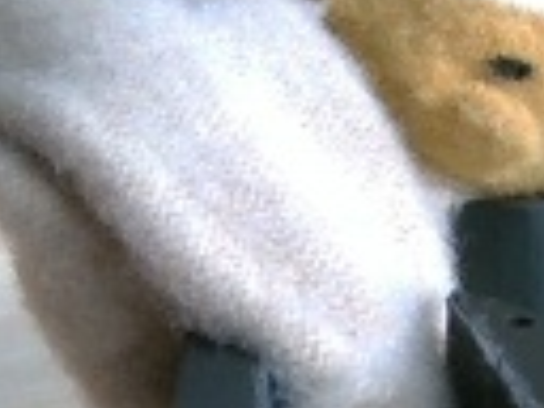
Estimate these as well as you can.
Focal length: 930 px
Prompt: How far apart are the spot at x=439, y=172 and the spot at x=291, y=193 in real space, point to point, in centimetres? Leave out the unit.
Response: 4.9

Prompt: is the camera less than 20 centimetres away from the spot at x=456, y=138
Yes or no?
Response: Yes

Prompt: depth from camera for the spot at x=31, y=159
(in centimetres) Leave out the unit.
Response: 8.9

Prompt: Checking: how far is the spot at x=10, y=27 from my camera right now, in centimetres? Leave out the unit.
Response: 9.0

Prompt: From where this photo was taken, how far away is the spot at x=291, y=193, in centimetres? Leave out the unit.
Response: 8.9

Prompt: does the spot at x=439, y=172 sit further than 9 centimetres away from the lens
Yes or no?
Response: Yes

